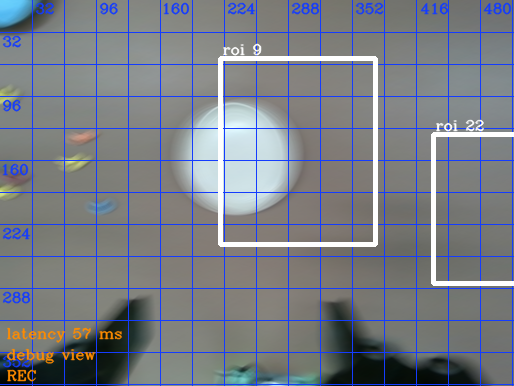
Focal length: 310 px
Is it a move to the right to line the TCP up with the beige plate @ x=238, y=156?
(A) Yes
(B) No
(B)
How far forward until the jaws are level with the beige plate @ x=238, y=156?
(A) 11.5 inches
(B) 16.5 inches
(B)
